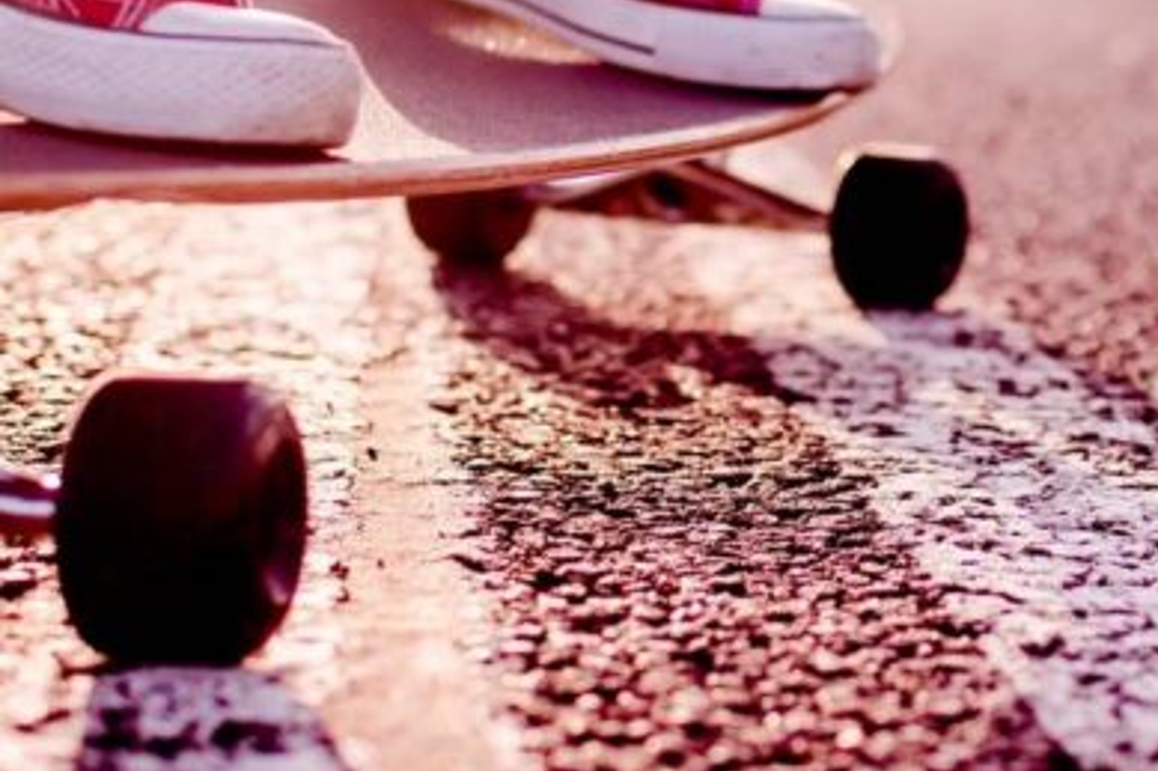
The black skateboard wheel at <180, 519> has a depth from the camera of 1.13 m.
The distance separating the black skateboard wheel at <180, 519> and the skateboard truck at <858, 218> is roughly 0.55 m.
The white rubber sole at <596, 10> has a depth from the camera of 1.58 m.
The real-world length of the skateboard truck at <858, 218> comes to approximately 0.23 m.
